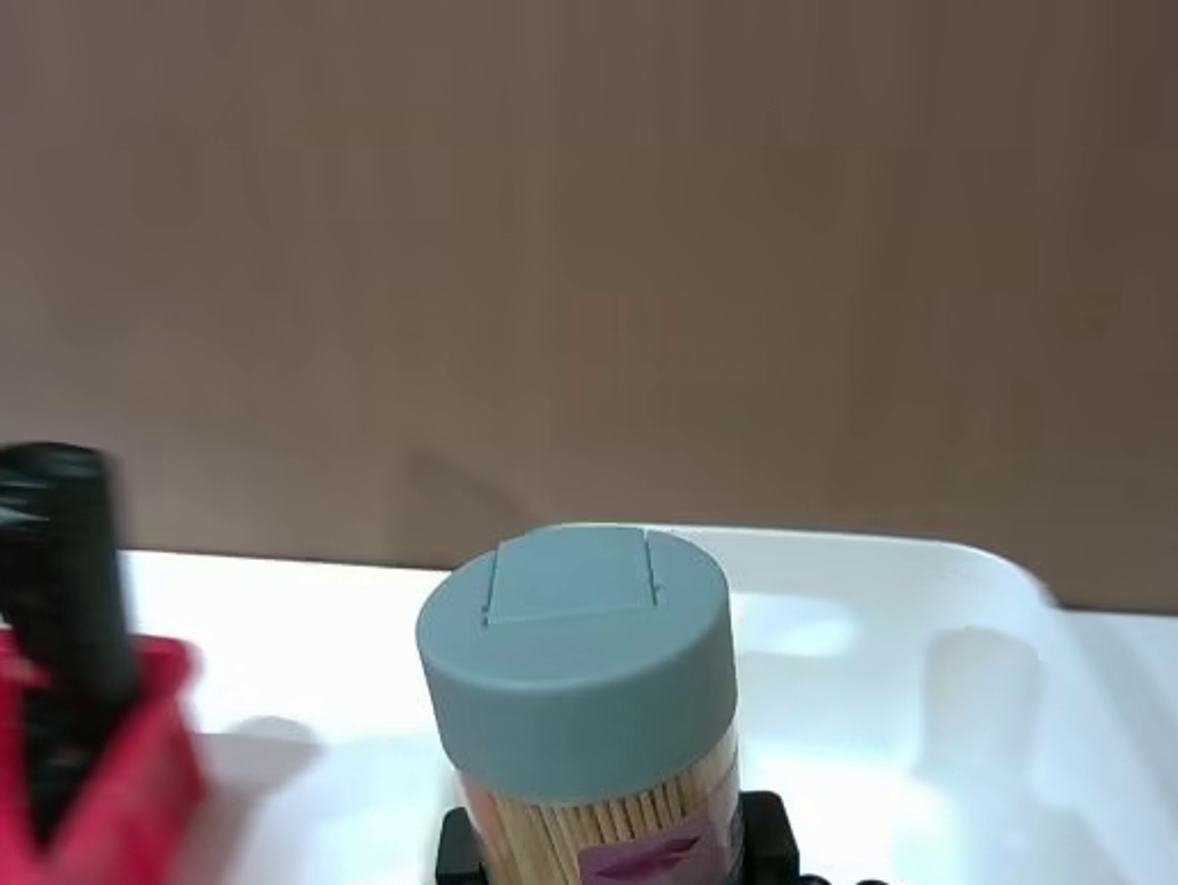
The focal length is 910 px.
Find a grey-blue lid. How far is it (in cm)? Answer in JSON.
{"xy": [576, 647], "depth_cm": 11.8}
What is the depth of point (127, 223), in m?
0.433
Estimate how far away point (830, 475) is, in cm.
47.2
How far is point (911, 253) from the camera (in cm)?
40.3
